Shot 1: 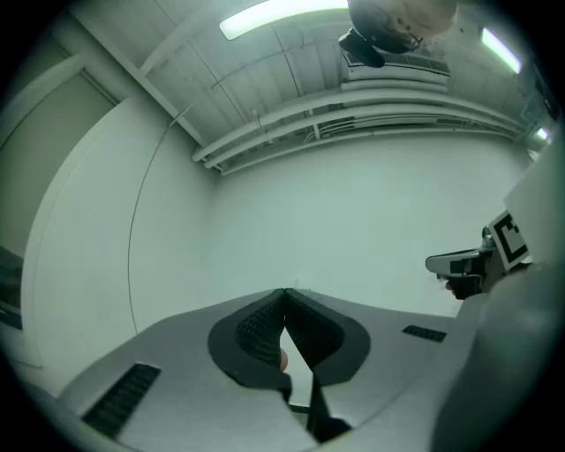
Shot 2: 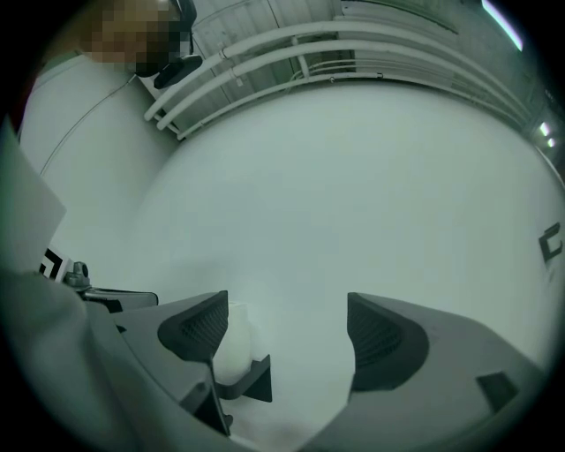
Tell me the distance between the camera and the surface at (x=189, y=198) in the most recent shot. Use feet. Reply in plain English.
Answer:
Roughly 1.5ft.
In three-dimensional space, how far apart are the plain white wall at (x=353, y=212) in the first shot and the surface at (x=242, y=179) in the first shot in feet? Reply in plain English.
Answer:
About 4.7ft.
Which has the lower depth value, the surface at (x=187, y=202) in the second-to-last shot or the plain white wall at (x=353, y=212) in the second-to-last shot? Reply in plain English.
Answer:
The plain white wall at (x=353, y=212) in the second-to-last shot is nearer.
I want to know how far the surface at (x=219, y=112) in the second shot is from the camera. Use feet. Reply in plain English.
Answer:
I'd say 3.1ft.
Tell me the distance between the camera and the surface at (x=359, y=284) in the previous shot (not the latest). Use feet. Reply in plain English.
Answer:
That's 2.8ft.
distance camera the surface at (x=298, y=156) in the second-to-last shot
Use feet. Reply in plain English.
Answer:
Close to 5.1ft.
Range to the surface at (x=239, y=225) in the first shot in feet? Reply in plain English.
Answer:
I'd estimate 4.7ft.
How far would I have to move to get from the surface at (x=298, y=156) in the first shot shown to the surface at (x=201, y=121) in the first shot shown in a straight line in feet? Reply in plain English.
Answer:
I get 4.8ft.
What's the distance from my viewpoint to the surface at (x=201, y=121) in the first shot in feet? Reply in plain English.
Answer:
It's about 4.6ft away.
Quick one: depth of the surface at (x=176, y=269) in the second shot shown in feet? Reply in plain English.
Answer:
That's 1.0ft.
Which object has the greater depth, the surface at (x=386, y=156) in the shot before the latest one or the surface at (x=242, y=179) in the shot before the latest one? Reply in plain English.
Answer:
The surface at (x=242, y=179) in the shot before the latest one, I'd say.
